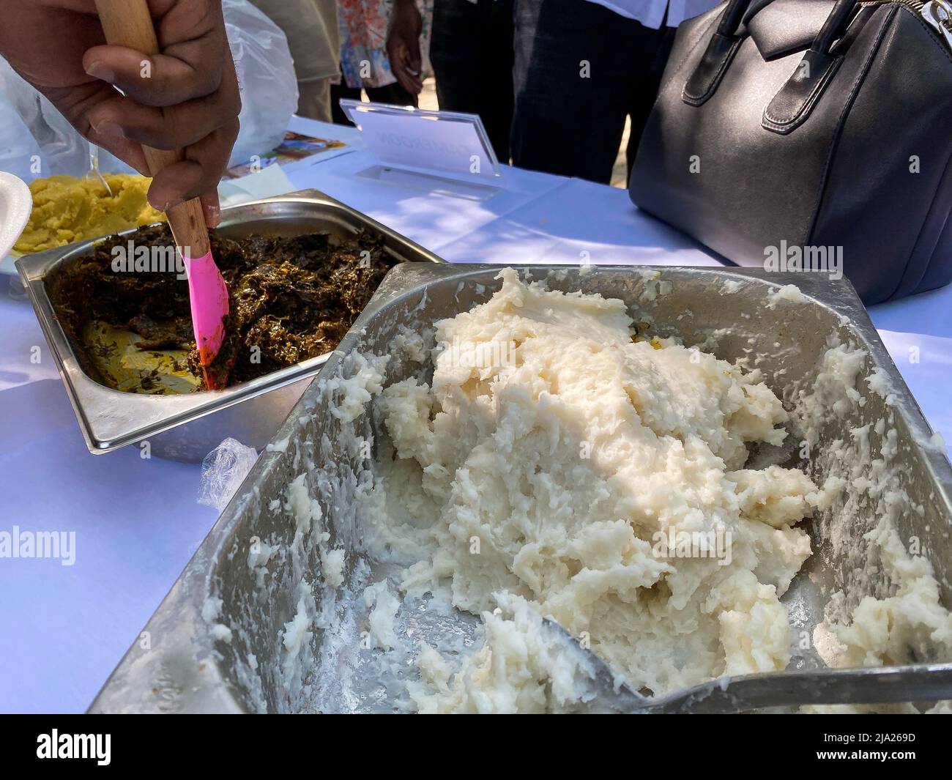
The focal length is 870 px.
- I wonder which is bigger, the white paper card or the dark green cooked leafy dish.
- The dark green cooked leafy dish is bigger in reality.
- Work out how far the white paper card is from the camera's viewpoint. Give it in cm.
- Roughly 99 centimetres.
